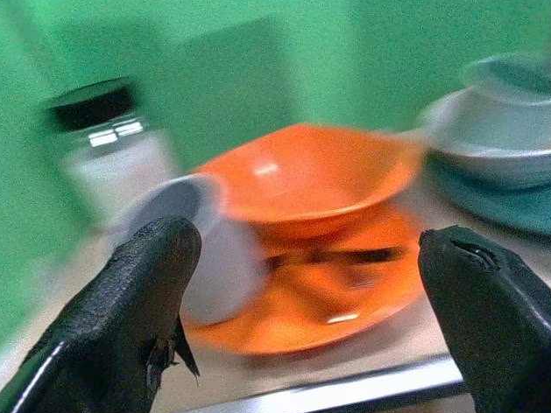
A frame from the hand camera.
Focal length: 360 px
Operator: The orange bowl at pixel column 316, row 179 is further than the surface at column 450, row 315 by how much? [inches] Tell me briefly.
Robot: 11.8 inches, approximately.
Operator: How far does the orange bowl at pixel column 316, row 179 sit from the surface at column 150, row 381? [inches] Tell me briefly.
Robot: Roughly 12.8 inches.
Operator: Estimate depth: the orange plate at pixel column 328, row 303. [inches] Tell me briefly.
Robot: I'd say 10.4 inches.
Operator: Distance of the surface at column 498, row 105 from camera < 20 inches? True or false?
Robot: true
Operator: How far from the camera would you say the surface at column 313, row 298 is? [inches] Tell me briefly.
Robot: 10.7 inches or so.
